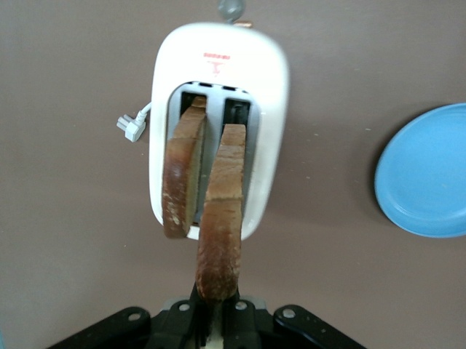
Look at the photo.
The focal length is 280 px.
1. What is the true length of the bread at pixel [183, 150], not its size in pixels?
a) 5 inches b) 8 inches
a
